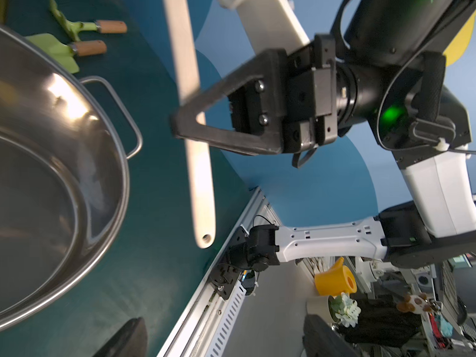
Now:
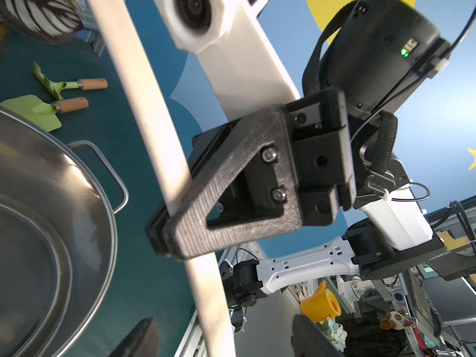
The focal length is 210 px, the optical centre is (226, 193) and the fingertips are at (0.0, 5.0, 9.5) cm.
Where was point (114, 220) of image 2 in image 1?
[126, 164]
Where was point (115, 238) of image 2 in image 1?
[127, 182]
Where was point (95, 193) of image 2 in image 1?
[104, 129]
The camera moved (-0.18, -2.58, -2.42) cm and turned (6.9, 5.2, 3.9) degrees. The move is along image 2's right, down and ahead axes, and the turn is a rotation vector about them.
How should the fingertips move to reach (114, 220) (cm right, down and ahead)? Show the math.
Match in image 1: (126, 164)
Lens distortion: small, but non-square pixels can throw off triangulation
Depth by eye: about 25.0 cm
Right of the camera: about -13.4 cm
Down from the camera: about 3.0 cm
Offset = (right, down, depth) - fingertips = (-13.4, 3.0, 25.0) - (0.0, 5.0, 9.5) = (-13.4, -2.0, 15.5) cm
Between the fingers? no
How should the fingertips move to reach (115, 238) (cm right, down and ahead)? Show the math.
Match in image 1: (127, 182)
Lens distortion: small, but non-square pixels can throw off triangulation
Depth by eye: about 24.4 cm
Right of the camera: about -12.9 cm
Down from the camera: about 4.9 cm
Offset = (right, down, depth) - fingertips = (-12.9, 4.9, 24.4) - (0.0, 5.0, 9.5) = (-12.9, -0.1, 14.9) cm
Between the fingers? no
